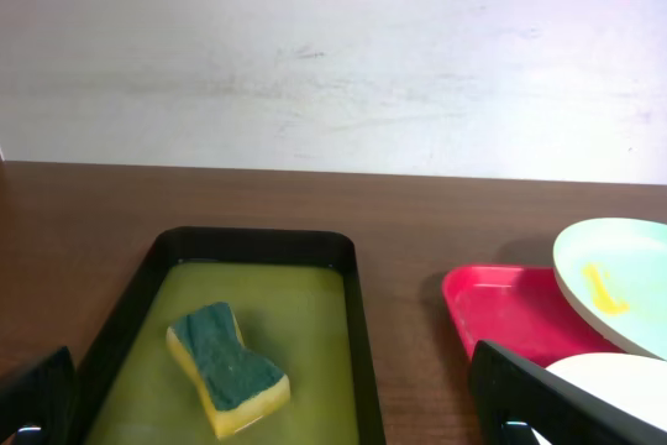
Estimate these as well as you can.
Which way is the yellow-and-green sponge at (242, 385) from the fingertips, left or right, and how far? left by 20 millimeters
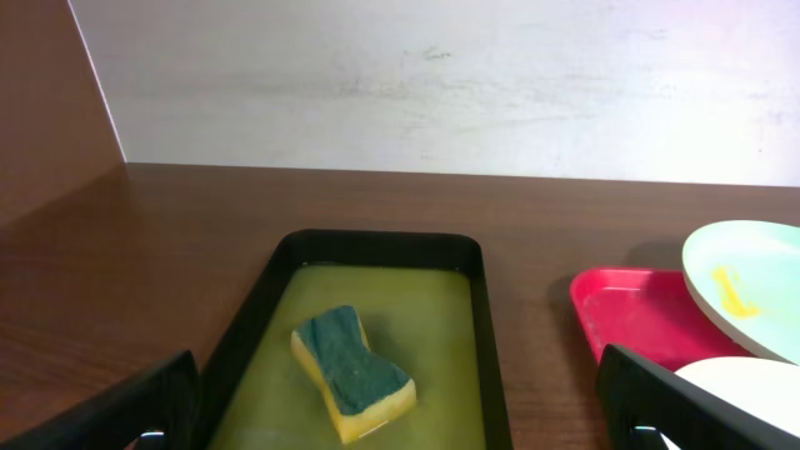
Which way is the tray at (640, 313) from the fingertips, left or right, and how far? right by 208 millimeters
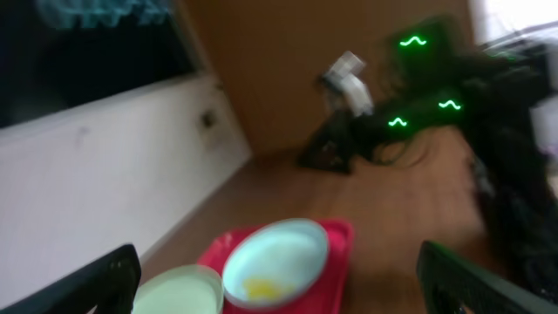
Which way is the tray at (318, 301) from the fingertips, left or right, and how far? right by 53 millimeters
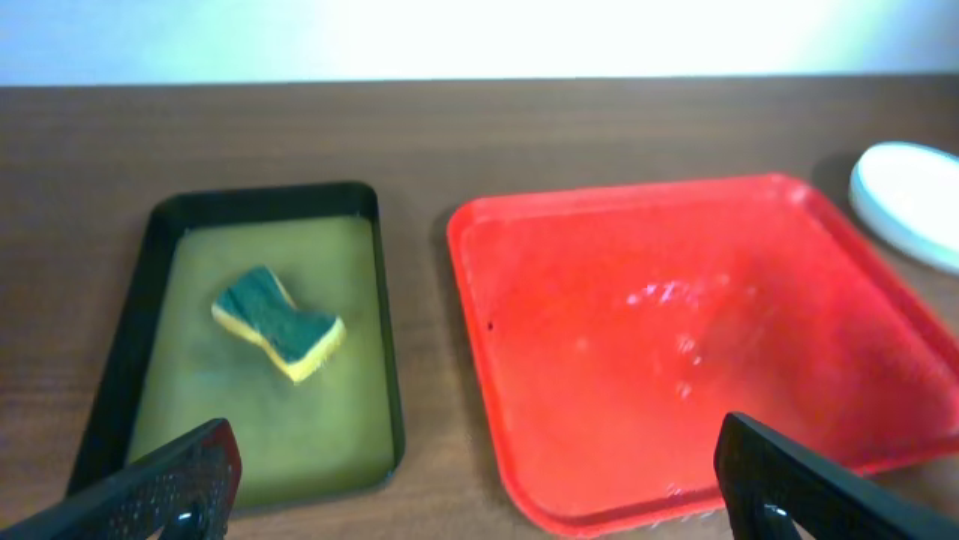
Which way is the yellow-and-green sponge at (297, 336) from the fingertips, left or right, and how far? left by 131 millimeters
